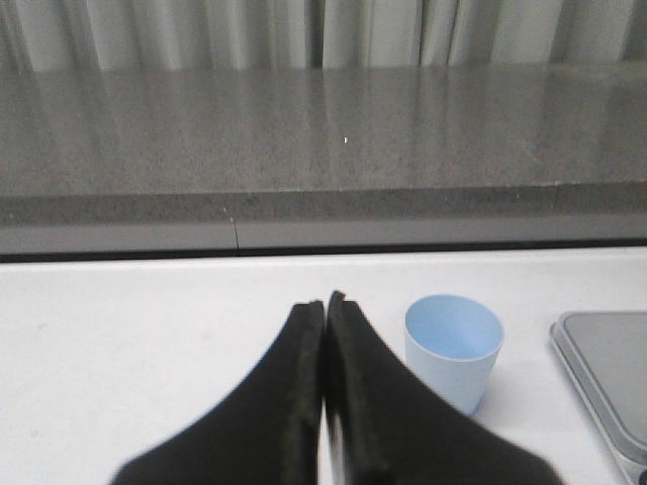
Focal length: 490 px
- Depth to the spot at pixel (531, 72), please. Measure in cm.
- 104.2 centimeters
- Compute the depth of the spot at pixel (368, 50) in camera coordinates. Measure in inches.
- 44.2 inches
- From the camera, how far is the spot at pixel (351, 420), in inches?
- 2.9 inches
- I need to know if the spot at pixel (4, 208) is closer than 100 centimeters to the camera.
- yes
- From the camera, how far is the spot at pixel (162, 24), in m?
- 1.062 meters
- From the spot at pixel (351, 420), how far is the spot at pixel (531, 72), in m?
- 1.111 meters
